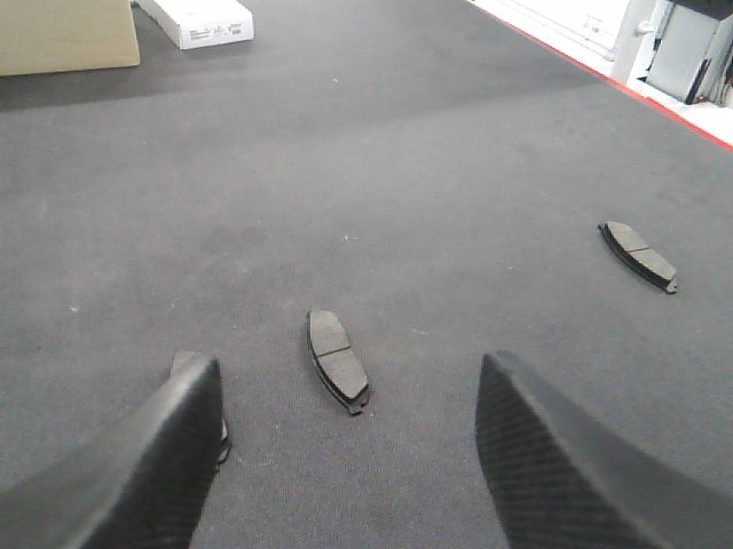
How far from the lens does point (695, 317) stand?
0.557 metres

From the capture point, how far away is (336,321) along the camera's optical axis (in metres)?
0.511

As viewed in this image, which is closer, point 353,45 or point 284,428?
point 284,428

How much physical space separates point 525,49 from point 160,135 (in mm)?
716

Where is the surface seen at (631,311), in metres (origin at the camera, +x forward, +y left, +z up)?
(0.558, -0.273, -0.060)

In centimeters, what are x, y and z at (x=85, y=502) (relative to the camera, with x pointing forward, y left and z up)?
(7.3, 3.4, -3.3)

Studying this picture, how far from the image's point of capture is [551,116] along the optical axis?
88.3 centimetres

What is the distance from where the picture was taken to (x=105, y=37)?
890 mm

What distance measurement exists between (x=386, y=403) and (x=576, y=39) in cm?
91.5

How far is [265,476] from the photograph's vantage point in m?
0.409

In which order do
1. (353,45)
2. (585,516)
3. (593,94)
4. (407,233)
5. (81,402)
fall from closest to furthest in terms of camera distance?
(585,516), (81,402), (407,233), (593,94), (353,45)

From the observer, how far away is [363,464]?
1.377ft

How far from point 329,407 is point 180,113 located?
54.1 cm

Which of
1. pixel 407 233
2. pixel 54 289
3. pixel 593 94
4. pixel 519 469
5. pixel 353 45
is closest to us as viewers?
pixel 519 469

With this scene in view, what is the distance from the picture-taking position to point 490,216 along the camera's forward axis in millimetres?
669

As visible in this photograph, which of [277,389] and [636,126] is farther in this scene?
[636,126]

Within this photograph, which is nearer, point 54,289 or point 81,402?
point 81,402

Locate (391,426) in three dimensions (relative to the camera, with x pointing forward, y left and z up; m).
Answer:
(0.446, -0.030, -0.138)

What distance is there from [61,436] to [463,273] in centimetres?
38.6

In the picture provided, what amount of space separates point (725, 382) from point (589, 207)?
260 millimetres

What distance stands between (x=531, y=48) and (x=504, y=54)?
2.77 inches

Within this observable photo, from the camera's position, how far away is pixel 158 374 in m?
0.471

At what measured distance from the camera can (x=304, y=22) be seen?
1152 millimetres
